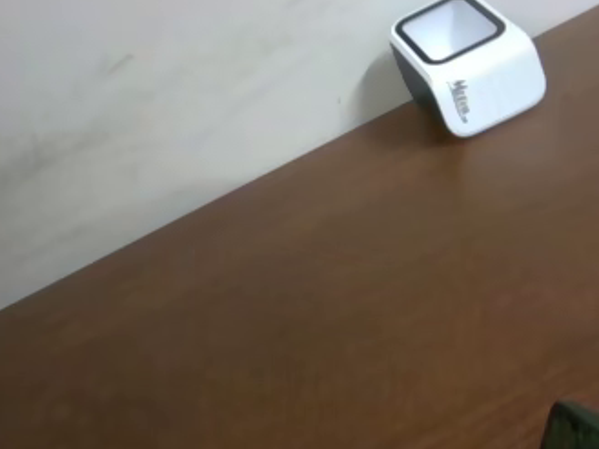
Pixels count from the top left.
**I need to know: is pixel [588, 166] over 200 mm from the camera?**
yep

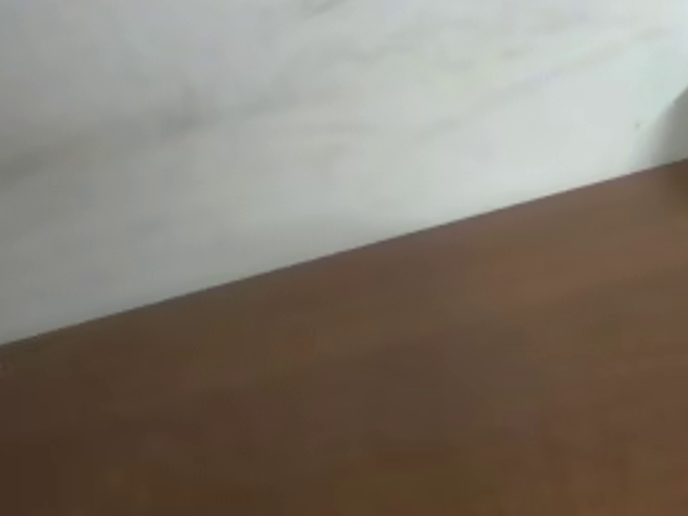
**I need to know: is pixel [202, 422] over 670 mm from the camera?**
nope

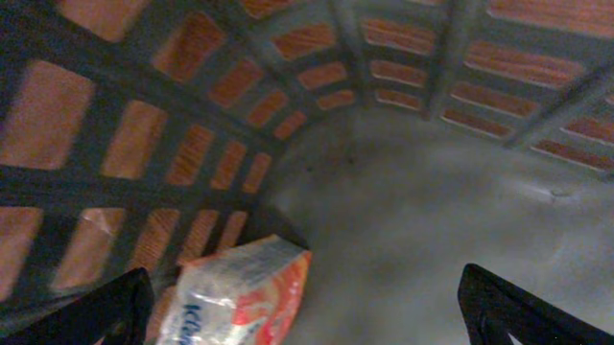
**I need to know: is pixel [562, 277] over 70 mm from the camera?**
yep

